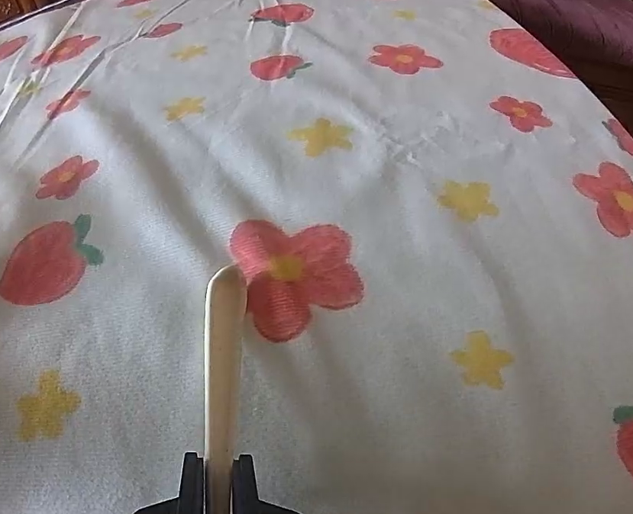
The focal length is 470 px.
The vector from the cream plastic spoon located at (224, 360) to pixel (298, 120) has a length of 15 centimeters.
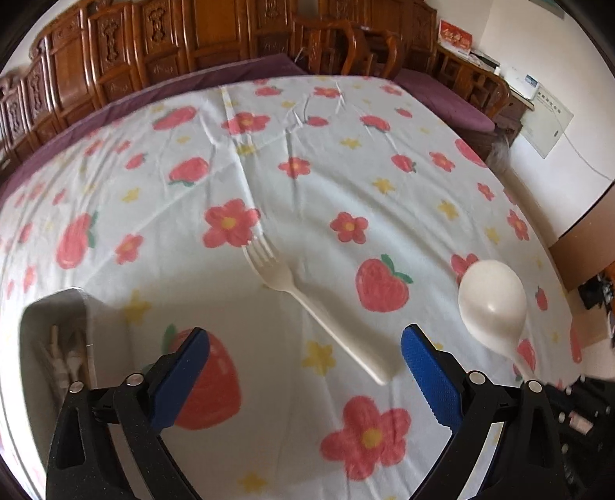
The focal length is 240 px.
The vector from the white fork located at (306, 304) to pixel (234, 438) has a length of 12 centimeters.
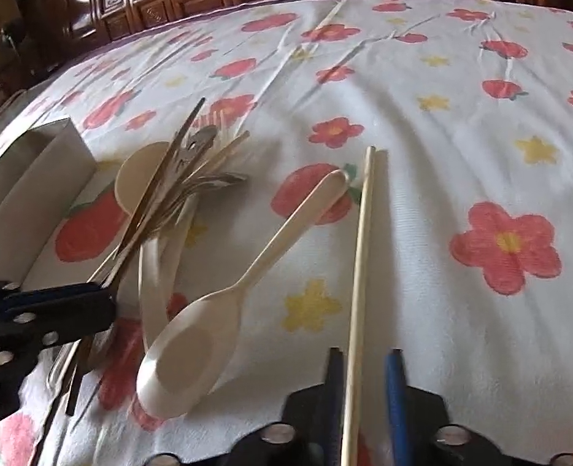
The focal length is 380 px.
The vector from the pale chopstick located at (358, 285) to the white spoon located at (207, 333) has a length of 7 centimeters.
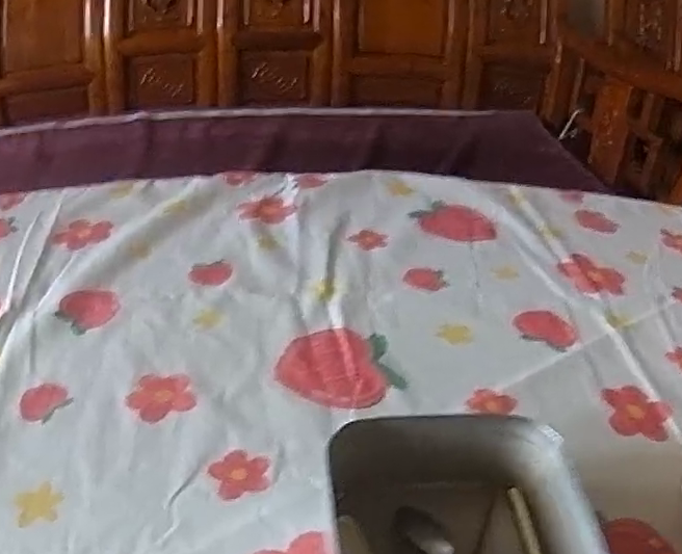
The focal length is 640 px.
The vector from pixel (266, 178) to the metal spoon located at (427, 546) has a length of 45 centimeters.
